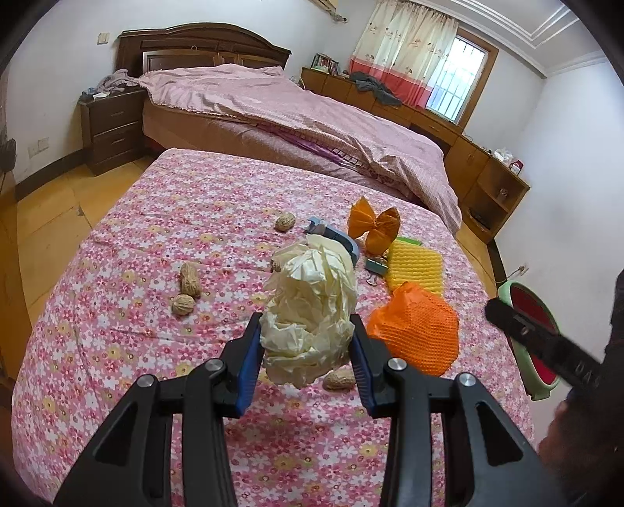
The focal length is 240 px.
### Check which of the pink floral cloth and the crumpled cream paper wad is farther from the camera.
the pink floral cloth

### Check which of the walnut and the bed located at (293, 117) is farther from the camera.
the bed

### How far is the walnut located at (183, 304) from the pink floral cloth located at (136, 351)?
5.5 cm

### How wide do my fingers need to spread to hold the crumpled cream paper wad?
3.6 cm

